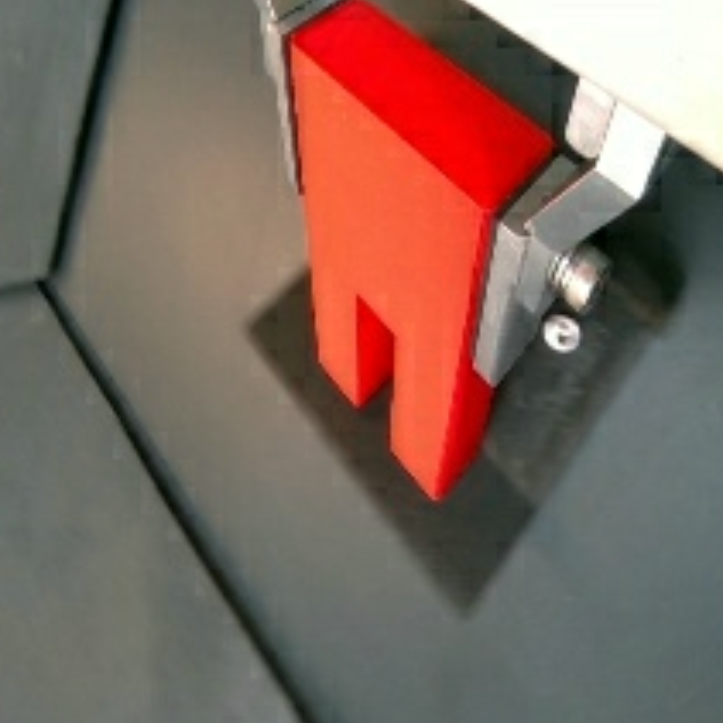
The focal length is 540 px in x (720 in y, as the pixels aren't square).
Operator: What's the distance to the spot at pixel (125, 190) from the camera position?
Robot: 310 millimeters
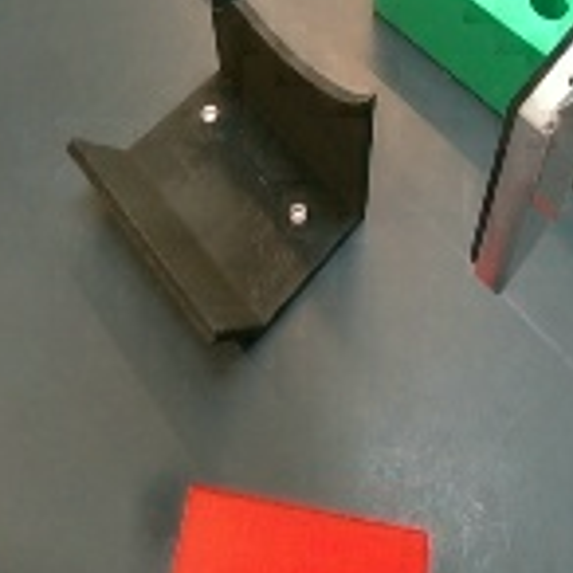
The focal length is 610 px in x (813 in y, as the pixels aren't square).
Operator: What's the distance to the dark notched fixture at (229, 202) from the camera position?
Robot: 340 millimeters
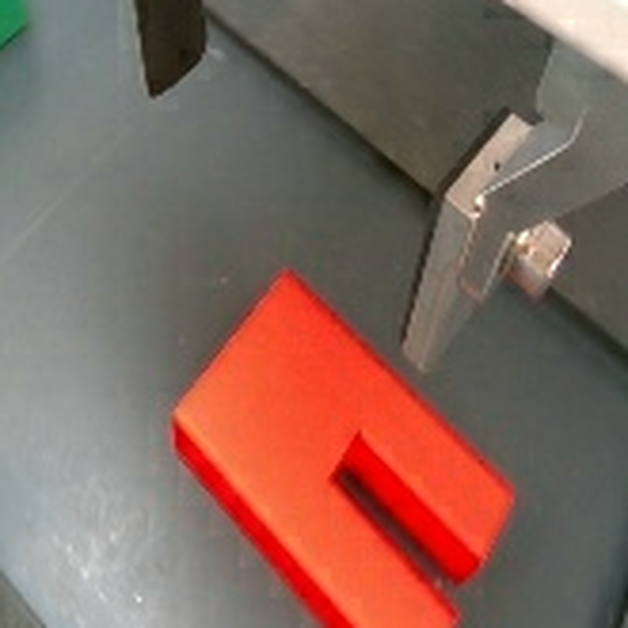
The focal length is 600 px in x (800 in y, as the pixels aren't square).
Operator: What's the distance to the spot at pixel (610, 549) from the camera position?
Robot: 232 millimeters
